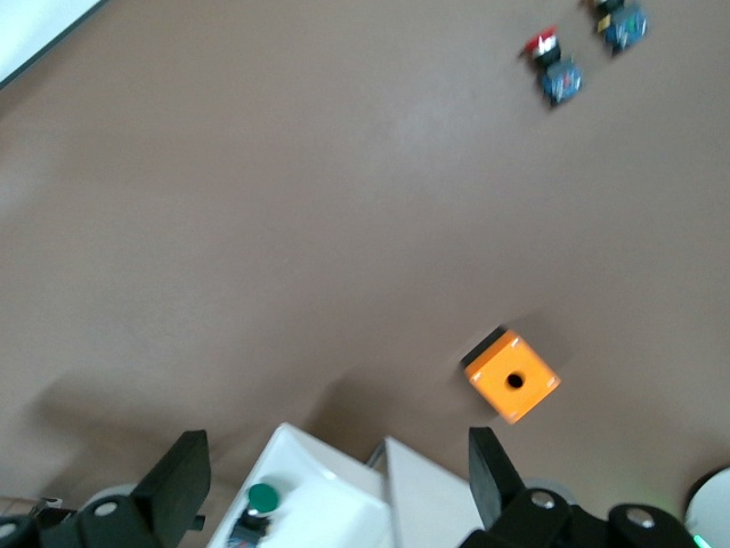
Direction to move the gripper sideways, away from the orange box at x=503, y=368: left.
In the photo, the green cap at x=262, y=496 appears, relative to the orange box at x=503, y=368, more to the left.
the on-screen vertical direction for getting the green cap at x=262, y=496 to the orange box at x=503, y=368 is up
